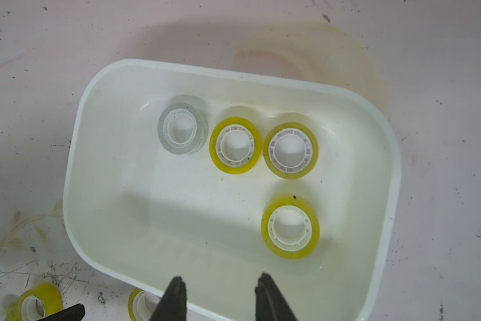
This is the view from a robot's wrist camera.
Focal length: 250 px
Operator: I need the approach-axis distance from the fingertips to the white storage box @ (x=193, y=238).
Robot: 12.6 cm
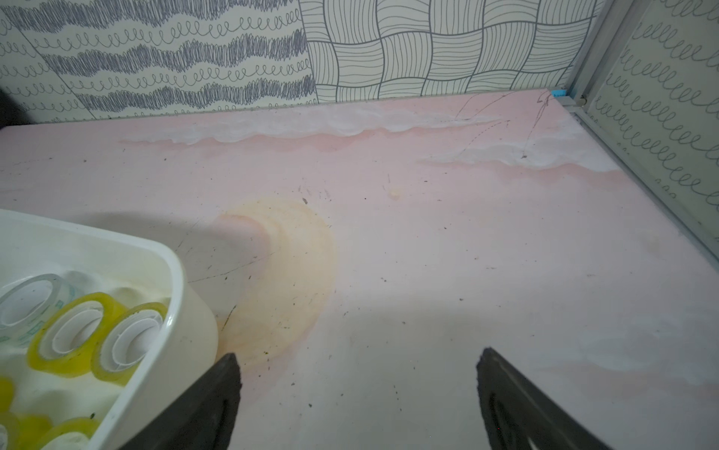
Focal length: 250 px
Operator: I need the approach-axis distance from the fingertips to the storage box @ (x=175, y=272).
Robot: 4.7 cm
